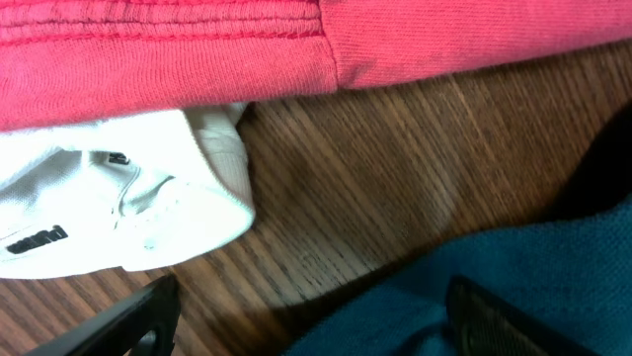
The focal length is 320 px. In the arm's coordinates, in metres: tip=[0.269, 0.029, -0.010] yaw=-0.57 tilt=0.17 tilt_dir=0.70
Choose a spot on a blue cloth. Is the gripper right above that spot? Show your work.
Blue cloth: pixel (554, 266)
Where the gripper would land: (311, 285)
Error right in the picture ≈ 0.066 m
Error up in the picture ≈ 0.012 m
Picture right, in the arm's axes = (cos(yaw), sin(yaw)) = (cos(-0.57), sin(-0.57)) = (0.842, -0.540)
Picture up, in the arm's axes = (-sin(yaw), cos(yaw)) = (0.540, 0.842)
Move = error right × picture right + error up × picture up = 0.066 × (0.842, -0.540) + 0.012 × (0.540, 0.842) = (0.062, -0.026) m
Target = tip + move = (0.269, 0.029) + (0.062, -0.026) = (0.331, 0.003) m
Distance to move = √(0.062² + (-0.026)²) = 0.067 m
Lined up (within 0.02 m)? 0.067 ≥ 0.02, so no
